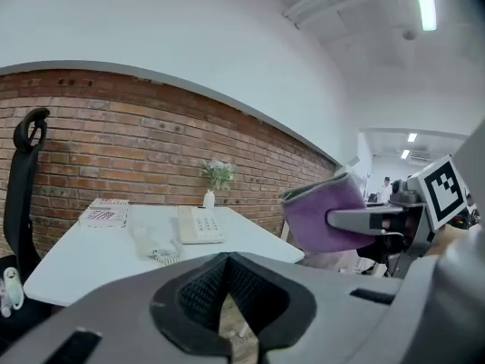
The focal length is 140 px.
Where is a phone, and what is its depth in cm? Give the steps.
Position in the image: (199, 224)
Edges: (179, 225), (218, 225)
Size in the image = 218 - 179 = 39 px
True size ≈ 15.0 cm
Depth = focal length · true size / size in the image = 140 · 15.0 / 39 = 53.8 cm
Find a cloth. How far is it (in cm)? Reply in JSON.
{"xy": [323, 219], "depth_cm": 17.7}
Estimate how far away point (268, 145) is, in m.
1.10
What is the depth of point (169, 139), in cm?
71.4
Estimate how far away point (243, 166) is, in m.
1.00
